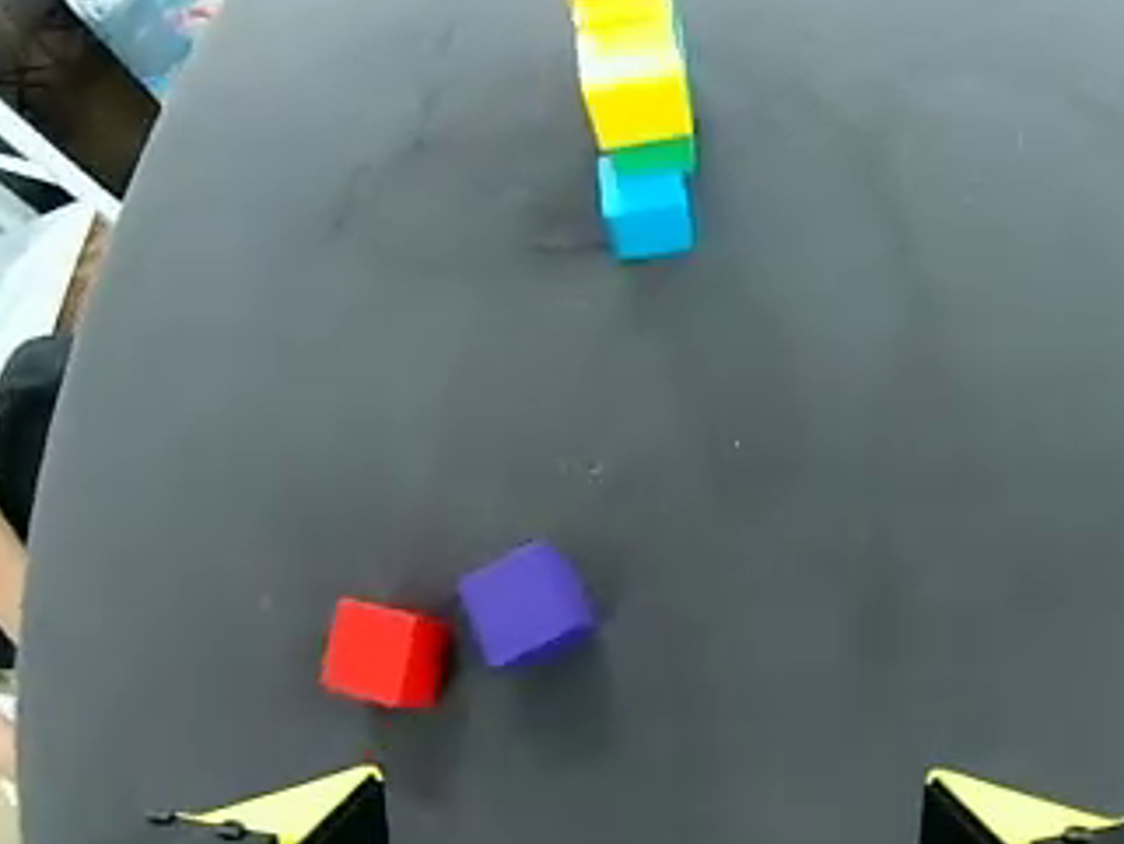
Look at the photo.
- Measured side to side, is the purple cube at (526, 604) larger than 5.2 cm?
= No
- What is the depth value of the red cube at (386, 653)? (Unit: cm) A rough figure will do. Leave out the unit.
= 23
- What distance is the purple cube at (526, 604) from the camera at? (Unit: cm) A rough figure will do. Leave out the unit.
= 22
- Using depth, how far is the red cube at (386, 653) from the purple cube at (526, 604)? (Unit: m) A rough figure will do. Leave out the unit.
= 0.05
